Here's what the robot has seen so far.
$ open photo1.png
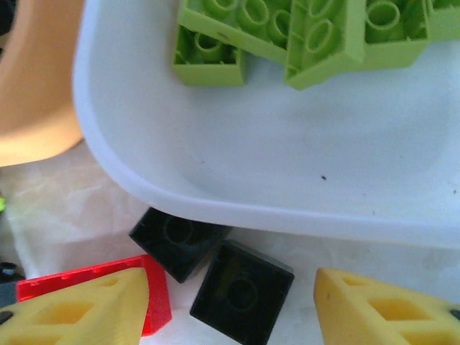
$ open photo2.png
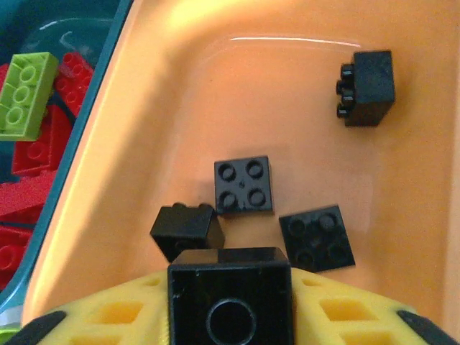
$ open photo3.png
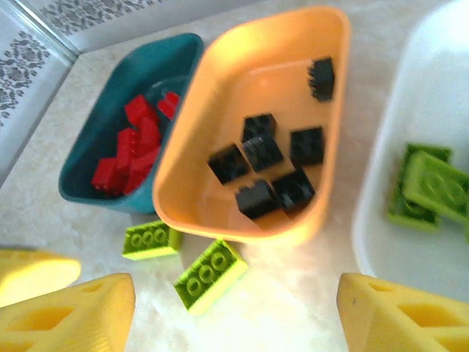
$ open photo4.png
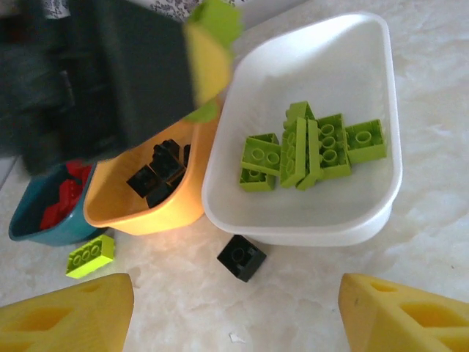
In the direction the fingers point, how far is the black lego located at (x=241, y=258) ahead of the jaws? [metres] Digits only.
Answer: 0.136
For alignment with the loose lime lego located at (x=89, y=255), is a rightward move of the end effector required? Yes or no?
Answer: no
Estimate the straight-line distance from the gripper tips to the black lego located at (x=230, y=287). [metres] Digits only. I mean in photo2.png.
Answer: 0.020
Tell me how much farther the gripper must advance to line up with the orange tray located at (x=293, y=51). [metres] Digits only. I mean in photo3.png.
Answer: 0.296
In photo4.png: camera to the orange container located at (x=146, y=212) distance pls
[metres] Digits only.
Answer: 0.284
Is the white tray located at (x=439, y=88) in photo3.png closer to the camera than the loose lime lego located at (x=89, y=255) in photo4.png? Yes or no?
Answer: yes
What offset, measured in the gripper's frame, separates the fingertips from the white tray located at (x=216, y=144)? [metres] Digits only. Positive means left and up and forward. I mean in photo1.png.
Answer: 0.007, 0.025, 0.067
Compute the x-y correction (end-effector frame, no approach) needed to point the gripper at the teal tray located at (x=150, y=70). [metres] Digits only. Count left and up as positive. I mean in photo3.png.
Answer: 0.127, 0.032
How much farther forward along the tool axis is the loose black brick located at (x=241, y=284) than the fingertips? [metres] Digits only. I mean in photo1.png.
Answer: 0.011
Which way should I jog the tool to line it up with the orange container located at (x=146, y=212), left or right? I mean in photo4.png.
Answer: left
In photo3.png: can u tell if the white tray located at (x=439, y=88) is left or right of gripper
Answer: right
